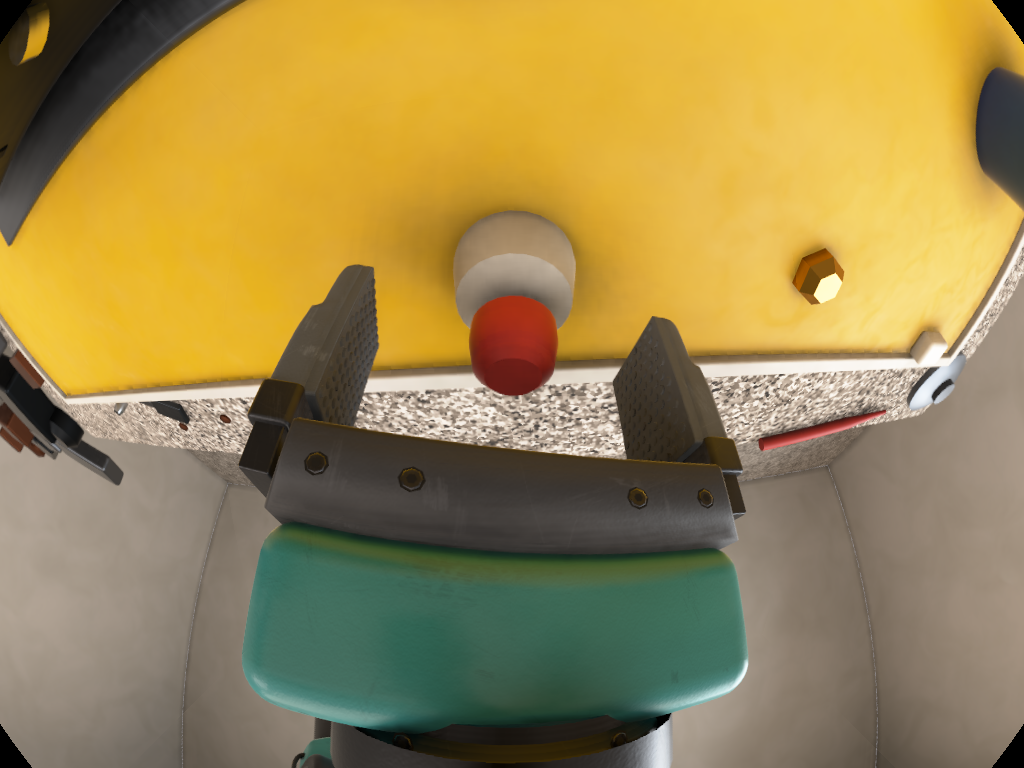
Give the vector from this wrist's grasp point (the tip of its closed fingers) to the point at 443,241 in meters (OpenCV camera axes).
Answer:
(-0.028, -0.041, 0.016)

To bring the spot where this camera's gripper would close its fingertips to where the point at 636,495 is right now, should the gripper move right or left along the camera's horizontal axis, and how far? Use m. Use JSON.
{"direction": "right", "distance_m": 0.026}

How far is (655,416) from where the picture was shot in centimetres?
11.3

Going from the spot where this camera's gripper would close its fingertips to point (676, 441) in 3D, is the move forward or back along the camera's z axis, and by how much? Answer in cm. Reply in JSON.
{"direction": "back", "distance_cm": 3.1}

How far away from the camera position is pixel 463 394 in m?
0.306

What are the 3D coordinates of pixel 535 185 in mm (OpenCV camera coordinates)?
(9, -75, 127)

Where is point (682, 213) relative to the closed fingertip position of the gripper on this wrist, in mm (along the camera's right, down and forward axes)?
(72, -51, 1)

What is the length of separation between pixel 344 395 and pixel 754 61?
0.182m

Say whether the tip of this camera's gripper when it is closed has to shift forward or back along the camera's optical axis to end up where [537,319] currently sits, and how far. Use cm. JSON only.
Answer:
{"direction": "back", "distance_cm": 1.8}

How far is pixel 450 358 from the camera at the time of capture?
202 mm

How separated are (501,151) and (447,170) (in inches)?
0.85

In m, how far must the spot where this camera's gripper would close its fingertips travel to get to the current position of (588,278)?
0.054

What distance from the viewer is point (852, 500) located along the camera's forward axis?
1.834 m

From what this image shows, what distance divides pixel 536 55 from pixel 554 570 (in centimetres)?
14.2

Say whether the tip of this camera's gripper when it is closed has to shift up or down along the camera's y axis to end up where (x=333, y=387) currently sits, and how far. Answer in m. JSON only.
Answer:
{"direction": "down", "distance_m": 0.020}

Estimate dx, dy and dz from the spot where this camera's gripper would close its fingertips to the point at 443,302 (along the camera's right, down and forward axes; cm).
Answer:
(-3.2, -1.9, 4.2)

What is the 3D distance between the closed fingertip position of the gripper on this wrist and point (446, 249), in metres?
0.050

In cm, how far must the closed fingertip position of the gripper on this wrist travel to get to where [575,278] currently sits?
5.1

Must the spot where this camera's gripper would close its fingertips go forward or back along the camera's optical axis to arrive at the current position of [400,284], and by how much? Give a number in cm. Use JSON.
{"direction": "forward", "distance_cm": 3.3}

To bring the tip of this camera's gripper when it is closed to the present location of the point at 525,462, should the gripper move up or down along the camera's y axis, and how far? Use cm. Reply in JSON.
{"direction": "down", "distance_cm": 3.4}
